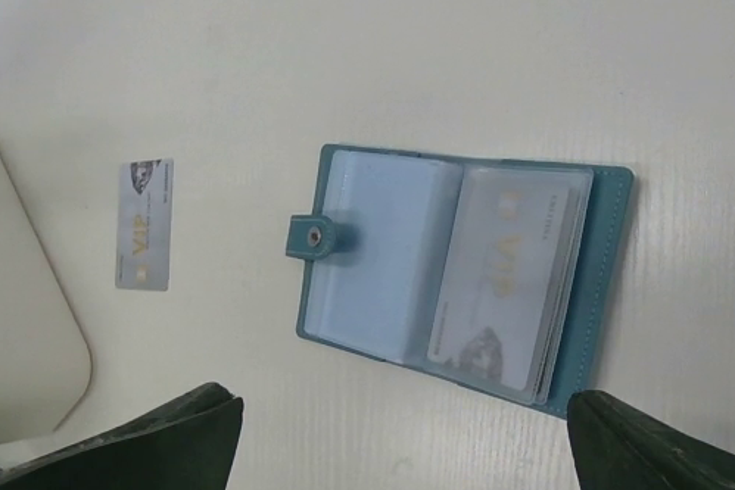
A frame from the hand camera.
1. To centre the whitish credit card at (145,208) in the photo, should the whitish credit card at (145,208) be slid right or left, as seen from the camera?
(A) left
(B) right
(B) right
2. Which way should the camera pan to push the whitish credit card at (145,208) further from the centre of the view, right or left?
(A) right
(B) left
(A) right
